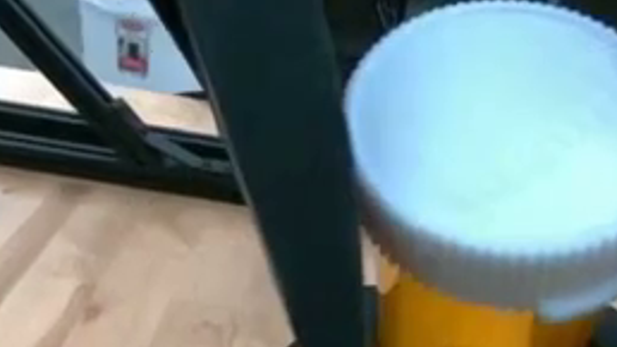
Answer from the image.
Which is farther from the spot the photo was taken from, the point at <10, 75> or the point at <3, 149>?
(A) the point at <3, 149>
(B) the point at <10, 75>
(B) the point at <10, 75>
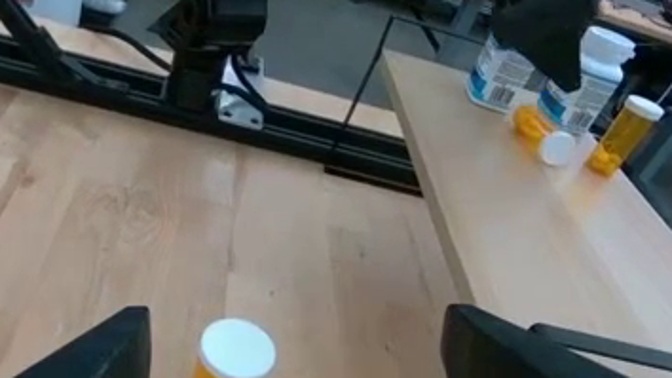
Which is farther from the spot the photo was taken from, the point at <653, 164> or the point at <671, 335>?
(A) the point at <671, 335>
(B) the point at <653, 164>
(B) the point at <653, 164>
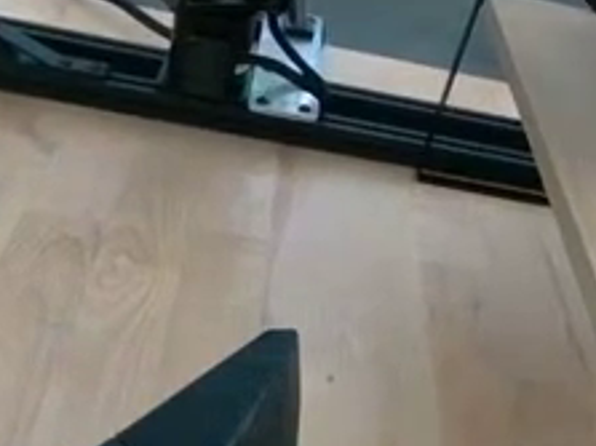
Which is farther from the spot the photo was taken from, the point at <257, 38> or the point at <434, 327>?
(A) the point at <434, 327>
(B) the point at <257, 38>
(B) the point at <257, 38>
